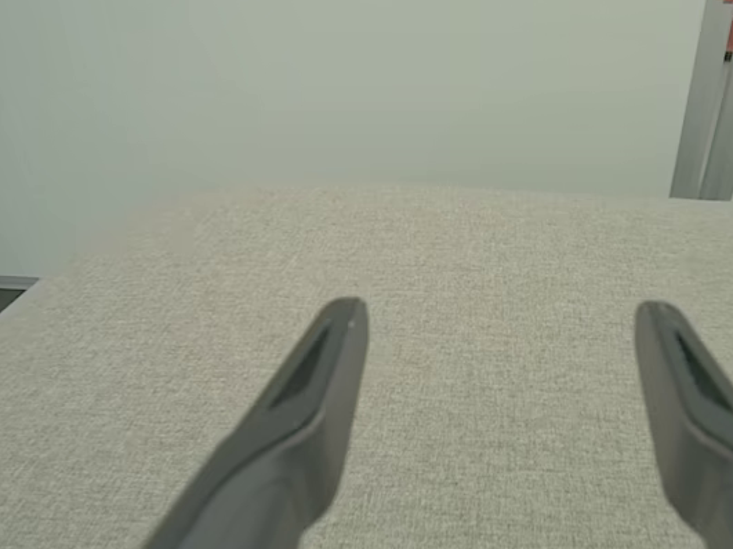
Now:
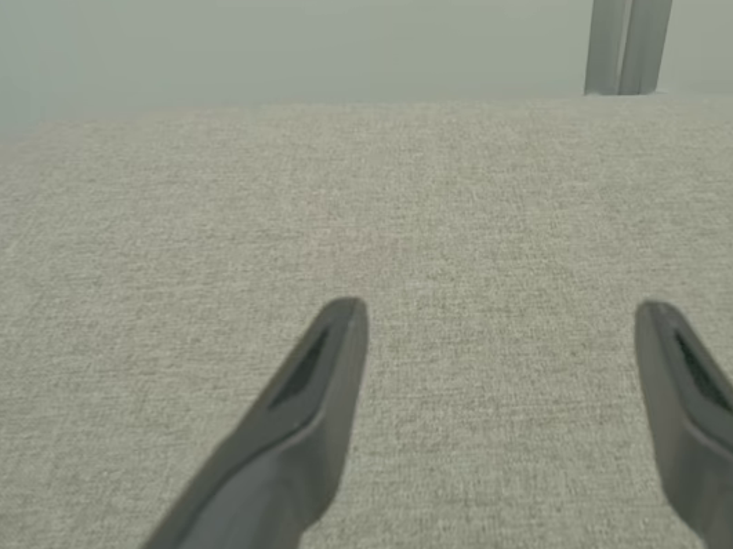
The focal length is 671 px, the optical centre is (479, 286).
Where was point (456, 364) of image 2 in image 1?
[589, 351]
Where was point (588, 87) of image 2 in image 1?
[673, 194]
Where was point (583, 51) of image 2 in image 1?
[671, 163]
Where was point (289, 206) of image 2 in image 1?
[470, 251]
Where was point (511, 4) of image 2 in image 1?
[615, 122]
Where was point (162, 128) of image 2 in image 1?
[370, 194]
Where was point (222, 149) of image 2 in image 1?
[417, 211]
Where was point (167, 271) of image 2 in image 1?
[398, 281]
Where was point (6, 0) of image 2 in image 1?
[224, 88]
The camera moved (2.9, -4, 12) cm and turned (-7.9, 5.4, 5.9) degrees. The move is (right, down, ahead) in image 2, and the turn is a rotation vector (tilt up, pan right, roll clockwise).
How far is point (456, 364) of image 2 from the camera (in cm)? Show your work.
In image 1: (589, 351)
Lens distortion: small
Without the rotation = (589, 351) rotated by (7.9, -5.4, -5.9) degrees = (526, 250)
Shift in y = 250 - 364 = -114 px
Pixels from centre = 250 - 286 = -36 px
Depth = (focal length × move down - pixels from centre × move ahead) / shift = (671 × (-4) - (-36) × 12) / (-114) = (-2684 - (-432)) / (-114) = -2252 / (-114) = 19.8 cm
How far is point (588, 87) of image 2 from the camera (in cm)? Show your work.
In image 1: (673, 194)
Lens distortion: small
Without the rotation = (673, 194) rotated by (7.9, -5.4, -5.9) degrees = (596, 84)
Shift in x = 596 - 588 = 8 px, too small to triangulate
Estimated depth ≈ 67.5 cm
